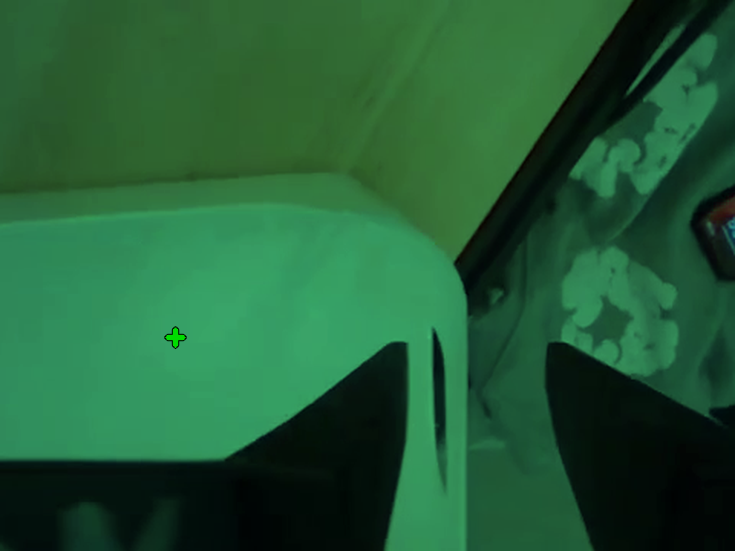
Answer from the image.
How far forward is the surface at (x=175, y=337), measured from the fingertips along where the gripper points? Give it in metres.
Approximately 0.07 meters.
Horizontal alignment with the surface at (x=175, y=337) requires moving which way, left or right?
Left.
